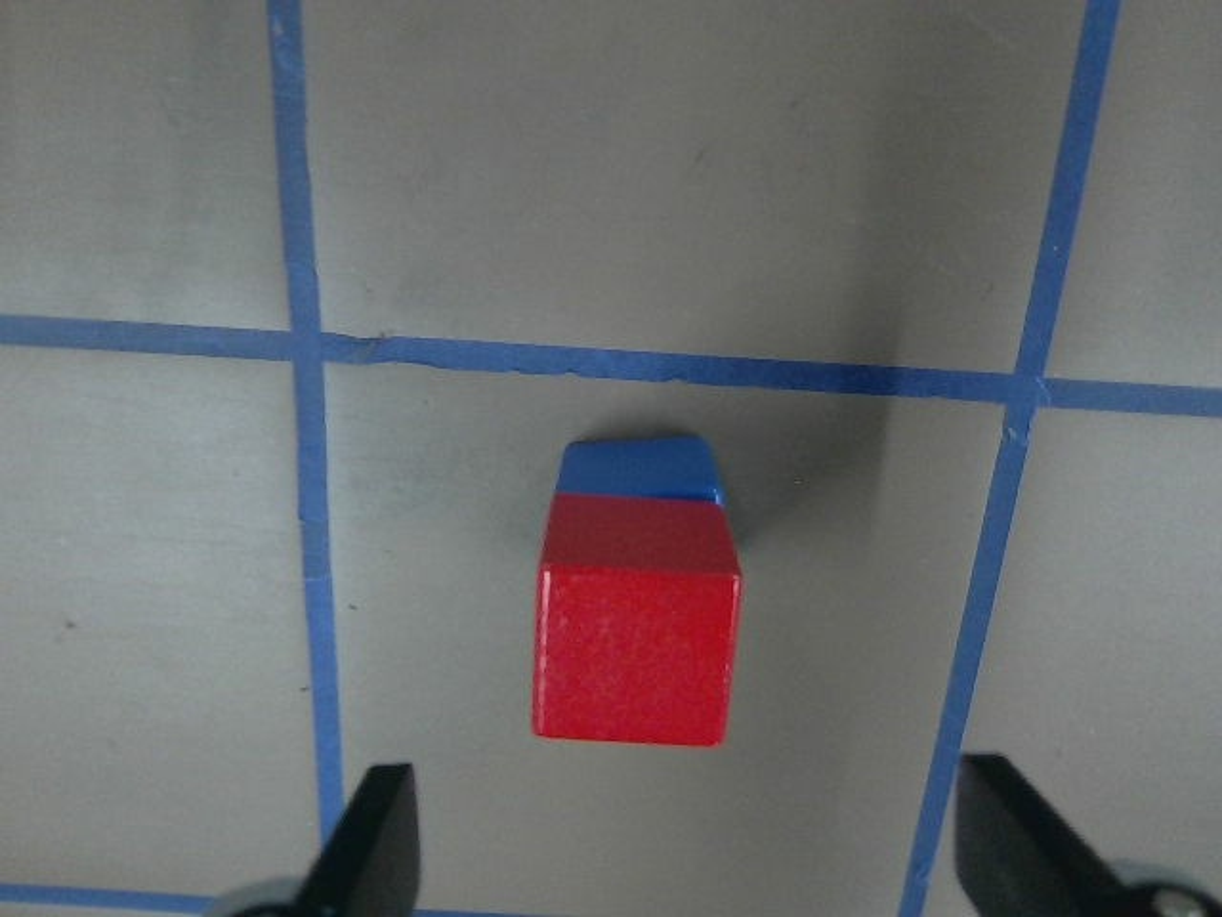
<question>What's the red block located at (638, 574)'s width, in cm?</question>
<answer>5.1 cm</answer>
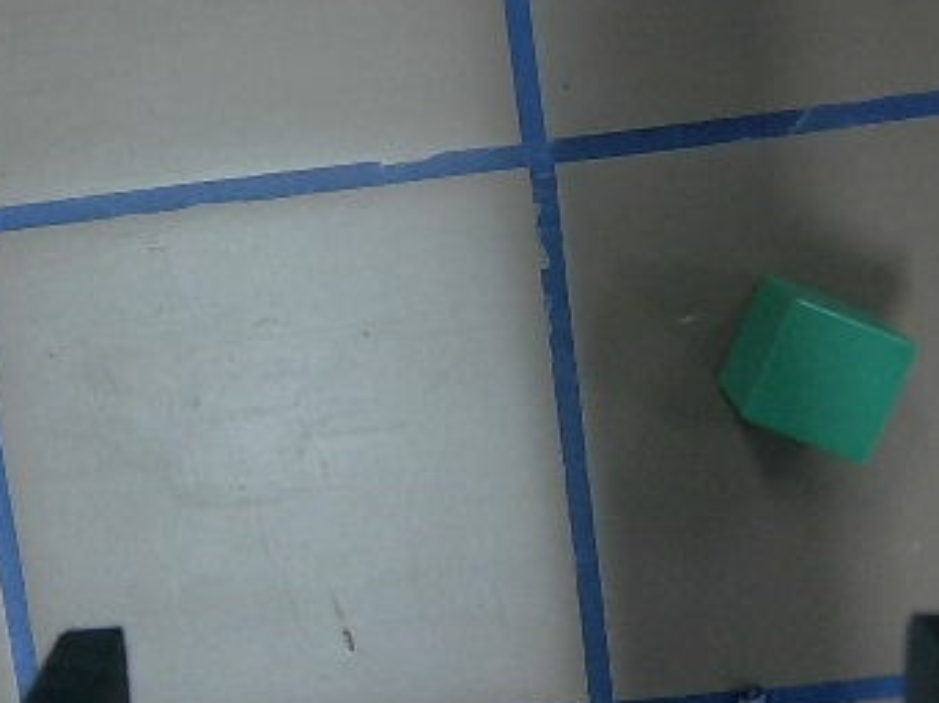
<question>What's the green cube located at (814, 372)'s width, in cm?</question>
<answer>6.0 cm</answer>
